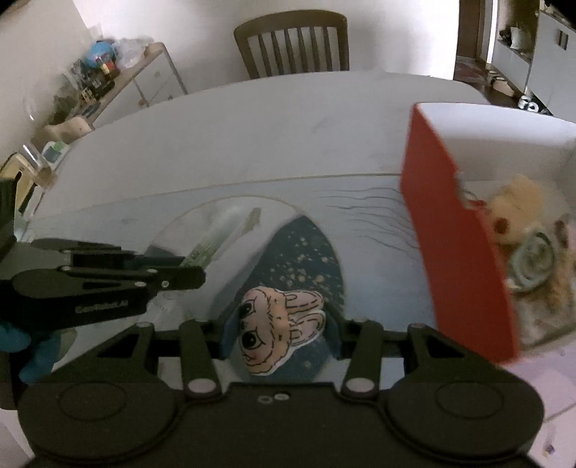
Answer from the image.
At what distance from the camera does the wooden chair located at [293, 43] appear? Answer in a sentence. From the lens, the wooden chair located at [293, 43] is about 824 mm away.
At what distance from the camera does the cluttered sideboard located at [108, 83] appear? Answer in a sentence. From the lens, the cluttered sideboard located at [108, 83] is about 661 mm away.
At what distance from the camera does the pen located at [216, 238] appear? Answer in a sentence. From the lens, the pen located at [216, 238] is about 252 mm away.
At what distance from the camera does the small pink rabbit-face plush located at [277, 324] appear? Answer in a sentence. From the lens, the small pink rabbit-face plush located at [277, 324] is about 119 mm away.
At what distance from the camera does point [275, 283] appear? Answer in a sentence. From the lens, point [275, 283] is about 240 mm away.
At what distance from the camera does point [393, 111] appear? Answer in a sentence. From the lens, point [393, 111] is about 327 mm away.
